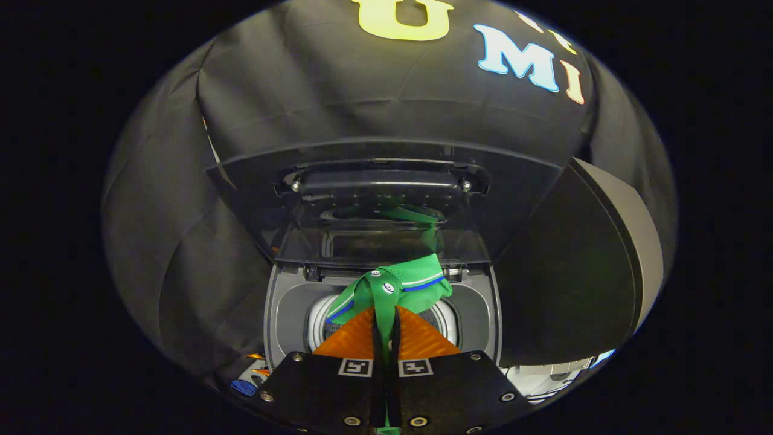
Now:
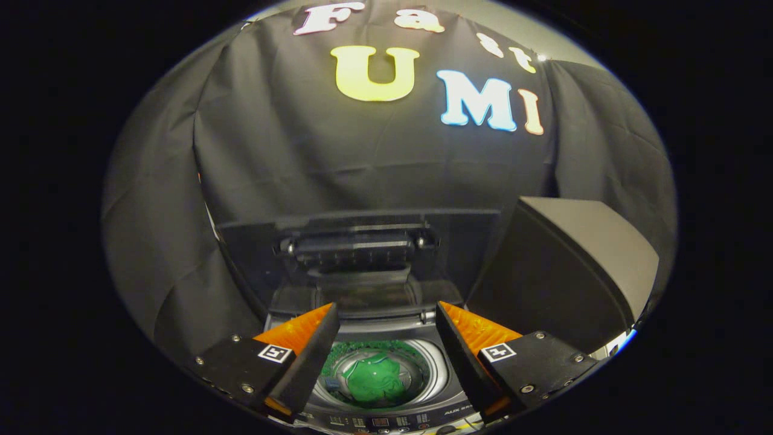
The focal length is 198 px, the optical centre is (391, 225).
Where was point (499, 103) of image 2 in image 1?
[542, 65]
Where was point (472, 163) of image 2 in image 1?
[509, 112]
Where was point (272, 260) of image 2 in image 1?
[274, 201]
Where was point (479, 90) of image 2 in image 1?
[521, 49]
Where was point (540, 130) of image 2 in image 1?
[581, 100]
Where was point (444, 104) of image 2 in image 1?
[482, 52]
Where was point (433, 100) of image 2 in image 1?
[470, 46]
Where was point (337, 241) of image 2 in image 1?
[356, 177]
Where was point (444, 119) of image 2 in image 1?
[482, 65]
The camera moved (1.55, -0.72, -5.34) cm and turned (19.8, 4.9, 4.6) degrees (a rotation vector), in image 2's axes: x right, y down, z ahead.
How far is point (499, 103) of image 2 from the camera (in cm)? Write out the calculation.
Match in image 1: (542, 65)
Lens distortion: too large to triangulate
Depth ≈ 60.3 cm
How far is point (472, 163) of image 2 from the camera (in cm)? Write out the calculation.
Match in image 1: (509, 112)
Lens distortion: too large to triangulate
Depth ≈ 73.0 cm
